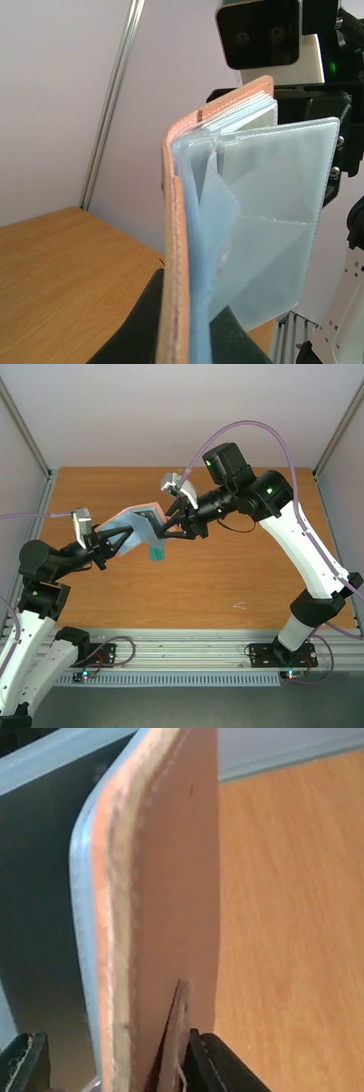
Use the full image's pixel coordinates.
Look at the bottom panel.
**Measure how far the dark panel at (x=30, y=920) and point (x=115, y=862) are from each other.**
37 mm.

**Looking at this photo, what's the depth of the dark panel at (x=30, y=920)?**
89 mm.

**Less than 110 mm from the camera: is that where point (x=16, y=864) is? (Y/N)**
Y.

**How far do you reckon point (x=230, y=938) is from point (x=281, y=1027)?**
112 mm.

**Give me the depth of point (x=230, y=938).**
568 mm.

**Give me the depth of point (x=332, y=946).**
537 mm.

